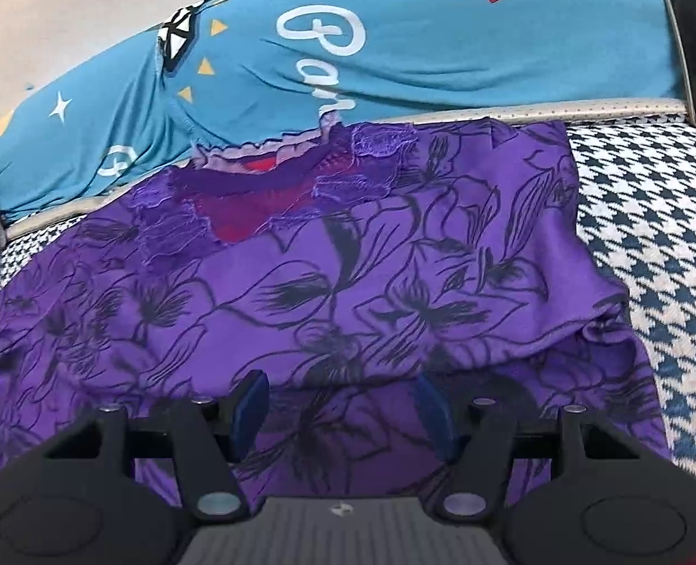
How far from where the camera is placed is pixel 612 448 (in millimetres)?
69

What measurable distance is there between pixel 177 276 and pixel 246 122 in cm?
20.5

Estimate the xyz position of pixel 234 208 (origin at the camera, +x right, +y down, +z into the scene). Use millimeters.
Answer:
(-93, -61, 330)

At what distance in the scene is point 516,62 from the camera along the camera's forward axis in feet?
1.084

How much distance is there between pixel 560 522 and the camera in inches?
1.90

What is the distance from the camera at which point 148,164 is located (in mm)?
442

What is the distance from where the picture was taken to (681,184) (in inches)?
9.31

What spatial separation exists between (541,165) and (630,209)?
0.076m

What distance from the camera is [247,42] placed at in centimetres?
35.9

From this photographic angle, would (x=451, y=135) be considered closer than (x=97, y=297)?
No

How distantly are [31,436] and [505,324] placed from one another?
32.7 centimetres

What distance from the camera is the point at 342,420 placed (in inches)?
7.77

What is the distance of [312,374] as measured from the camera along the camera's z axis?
20.8 centimetres

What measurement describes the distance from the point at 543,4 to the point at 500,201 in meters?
0.240

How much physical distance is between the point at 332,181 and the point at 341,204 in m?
0.031

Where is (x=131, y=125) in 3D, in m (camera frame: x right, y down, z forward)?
(-0.251, -0.184, 0.417)

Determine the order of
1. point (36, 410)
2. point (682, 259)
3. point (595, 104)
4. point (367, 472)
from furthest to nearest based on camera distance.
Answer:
1. point (595, 104)
2. point (36, 410)
3. point (682, 259)
4. point (367, 472)

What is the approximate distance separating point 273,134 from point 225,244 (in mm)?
162

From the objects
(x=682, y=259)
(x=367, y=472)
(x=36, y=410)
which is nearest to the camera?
(x=367, y=472)

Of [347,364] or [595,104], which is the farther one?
[595,104]

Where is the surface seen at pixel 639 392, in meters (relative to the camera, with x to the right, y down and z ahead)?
(0.125, 0.047, 0.142)

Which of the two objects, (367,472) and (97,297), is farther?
(97,297)

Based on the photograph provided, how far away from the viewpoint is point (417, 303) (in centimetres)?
21.8
